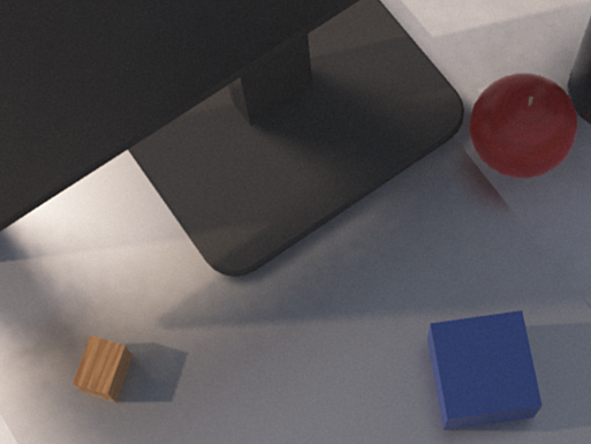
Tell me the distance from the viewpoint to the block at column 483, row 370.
roughly 749mm
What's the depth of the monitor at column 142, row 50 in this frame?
roughly 654mm
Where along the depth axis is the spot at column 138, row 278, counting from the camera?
roughly 826mm
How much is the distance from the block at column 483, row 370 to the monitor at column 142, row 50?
roughly 296mm
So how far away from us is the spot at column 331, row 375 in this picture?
roughly 795mm
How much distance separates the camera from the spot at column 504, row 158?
roughly 793mm
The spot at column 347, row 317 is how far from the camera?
roughly 808mm
